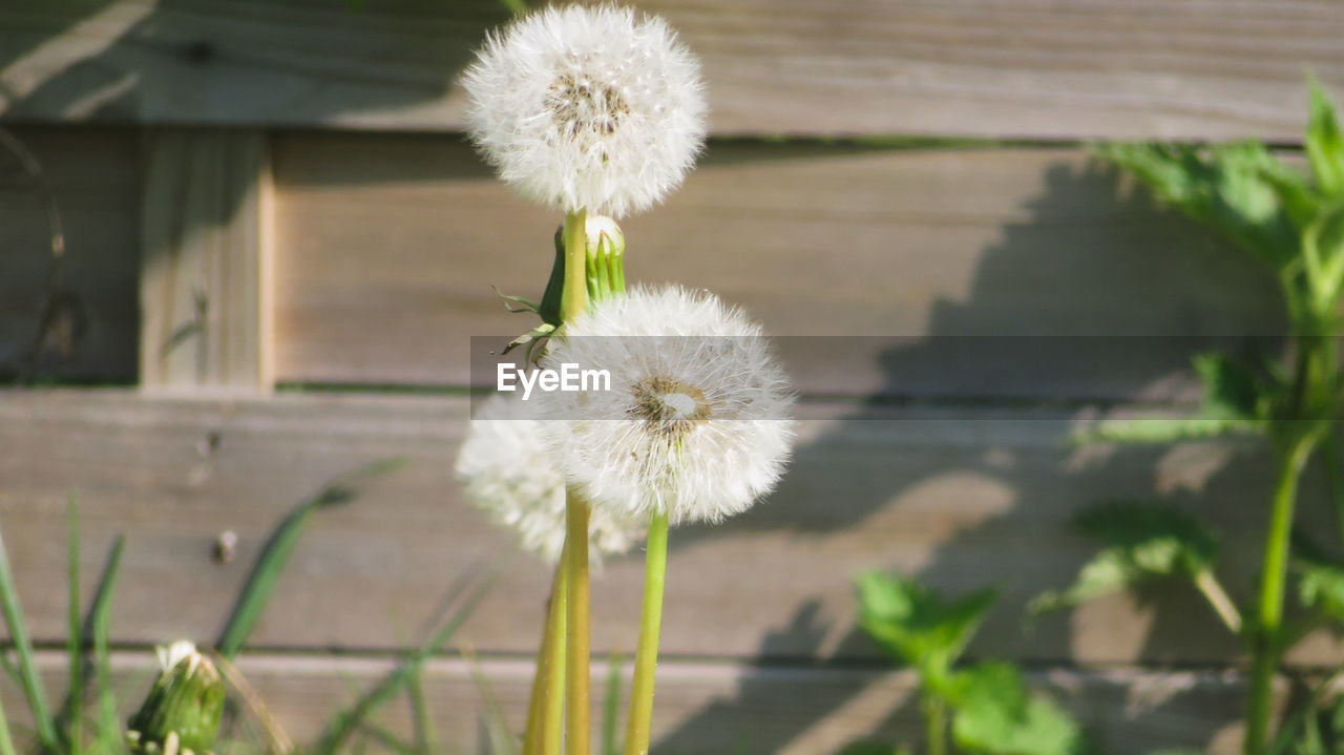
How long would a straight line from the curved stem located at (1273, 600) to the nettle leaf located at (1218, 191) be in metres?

Looks like 0.098 m.

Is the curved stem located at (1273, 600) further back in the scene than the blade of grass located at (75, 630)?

Yes

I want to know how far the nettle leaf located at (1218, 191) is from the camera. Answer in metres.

Looks like 0.269 m.

